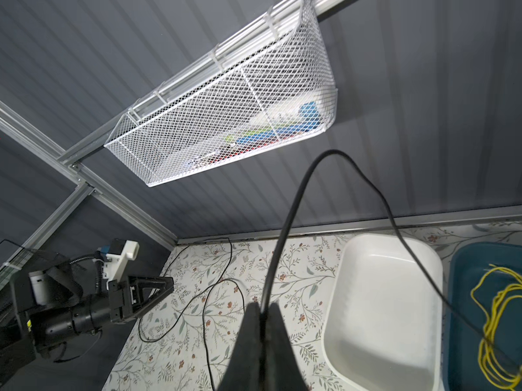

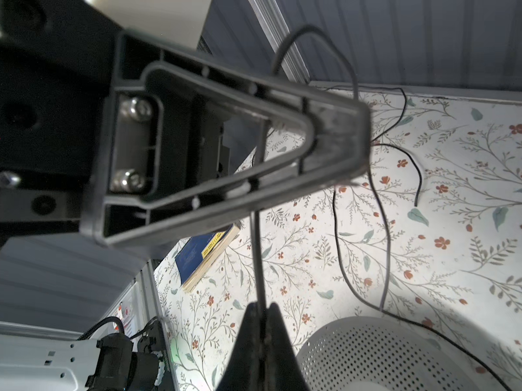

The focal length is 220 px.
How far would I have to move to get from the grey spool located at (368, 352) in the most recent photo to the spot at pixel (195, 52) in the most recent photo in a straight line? 291 mm
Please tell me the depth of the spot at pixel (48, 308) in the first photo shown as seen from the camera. 358 mm
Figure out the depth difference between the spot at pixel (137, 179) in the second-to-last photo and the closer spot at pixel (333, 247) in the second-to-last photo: 153 mm
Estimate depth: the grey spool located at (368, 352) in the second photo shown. 234 mm
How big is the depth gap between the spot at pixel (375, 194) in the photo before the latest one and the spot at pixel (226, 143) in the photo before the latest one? 133 mm
